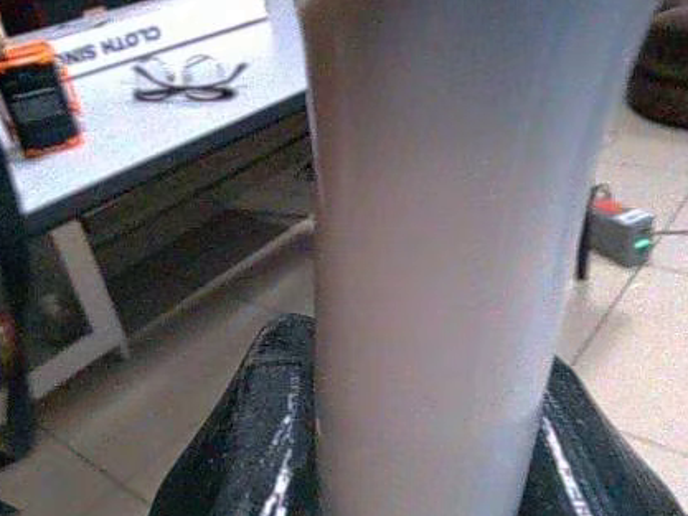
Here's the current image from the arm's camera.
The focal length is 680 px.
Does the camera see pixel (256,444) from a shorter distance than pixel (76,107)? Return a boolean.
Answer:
true
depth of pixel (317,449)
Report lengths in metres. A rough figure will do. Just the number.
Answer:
0.06
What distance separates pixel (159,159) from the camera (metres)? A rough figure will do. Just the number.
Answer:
0.55
